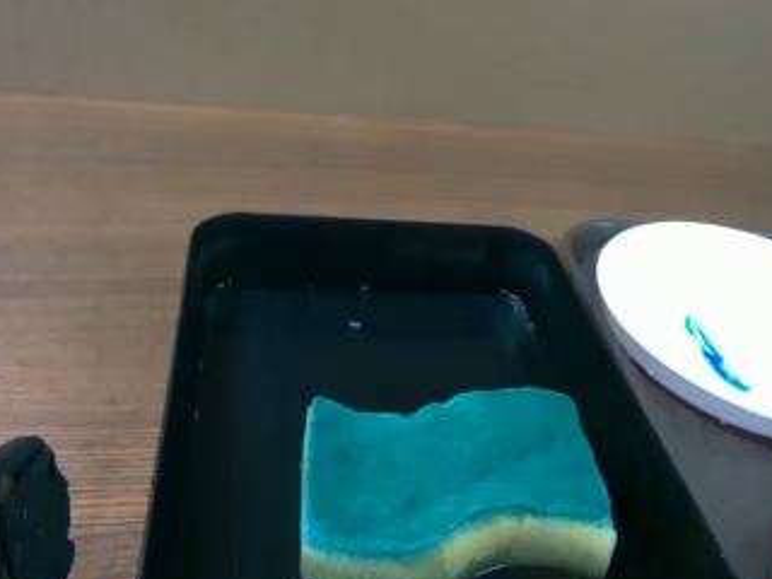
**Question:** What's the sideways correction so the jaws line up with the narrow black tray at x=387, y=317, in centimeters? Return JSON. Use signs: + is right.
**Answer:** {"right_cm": -3.5}

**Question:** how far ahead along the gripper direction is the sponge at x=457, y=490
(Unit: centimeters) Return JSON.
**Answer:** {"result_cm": 13.2}

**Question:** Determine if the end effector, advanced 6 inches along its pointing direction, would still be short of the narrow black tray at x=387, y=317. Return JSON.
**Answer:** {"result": true}

